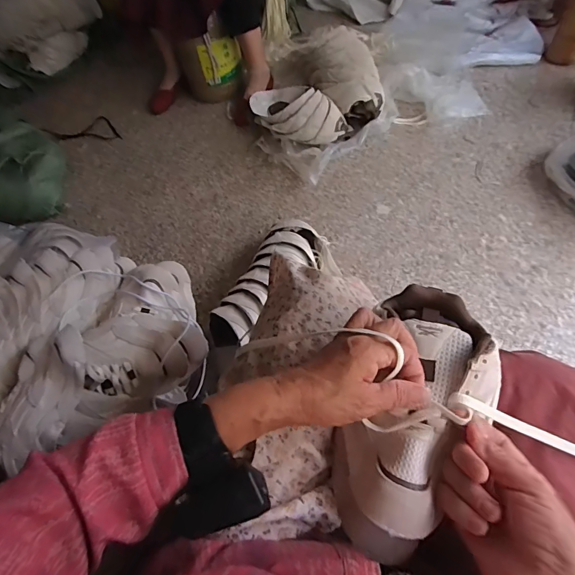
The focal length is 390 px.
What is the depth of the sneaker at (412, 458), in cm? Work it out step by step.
Opposite edges: (458, 296), (366, 555)
Real span across the view ≈ 25.4 cm
Span in the image = √((458 - 366)² + (555 - 296)²) = 275 px
Depth = focal length × real span / span in the image = 390 × 25.4 / 275 = 36.0 cm
